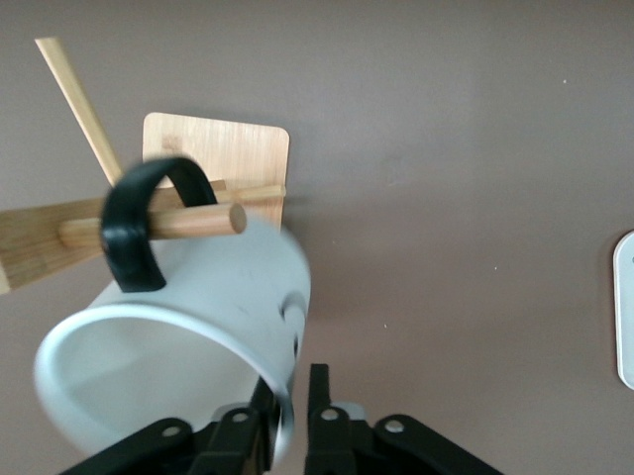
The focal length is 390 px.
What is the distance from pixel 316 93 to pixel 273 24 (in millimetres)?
86

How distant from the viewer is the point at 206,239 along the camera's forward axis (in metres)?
0.167

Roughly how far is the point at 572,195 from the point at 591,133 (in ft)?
0.246

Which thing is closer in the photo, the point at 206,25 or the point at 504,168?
the point at 206,25

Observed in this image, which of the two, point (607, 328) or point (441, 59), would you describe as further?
point (607, 328)

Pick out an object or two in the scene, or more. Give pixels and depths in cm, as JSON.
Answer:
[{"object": "wooden peg", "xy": [199, 221], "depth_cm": 12.0}, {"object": "cup", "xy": [229, 287], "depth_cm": 14.8}]

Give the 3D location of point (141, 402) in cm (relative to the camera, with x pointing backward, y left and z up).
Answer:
(-18.0, 8.5, -7.6)

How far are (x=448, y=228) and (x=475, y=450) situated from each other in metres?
0.314

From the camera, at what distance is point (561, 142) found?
0.450 metres

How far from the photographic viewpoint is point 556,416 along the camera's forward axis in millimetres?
516

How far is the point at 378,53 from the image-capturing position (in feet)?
1.396

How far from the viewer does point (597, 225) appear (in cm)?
46.9

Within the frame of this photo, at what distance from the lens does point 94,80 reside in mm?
421

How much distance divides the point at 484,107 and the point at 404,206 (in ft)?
0.476

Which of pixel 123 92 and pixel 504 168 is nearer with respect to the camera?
pixel 123 92

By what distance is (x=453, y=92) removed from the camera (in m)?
0.436

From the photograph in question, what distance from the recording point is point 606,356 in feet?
1.647

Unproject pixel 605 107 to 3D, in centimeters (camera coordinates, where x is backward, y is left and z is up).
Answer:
(-44.4, -33.3, 15.7)
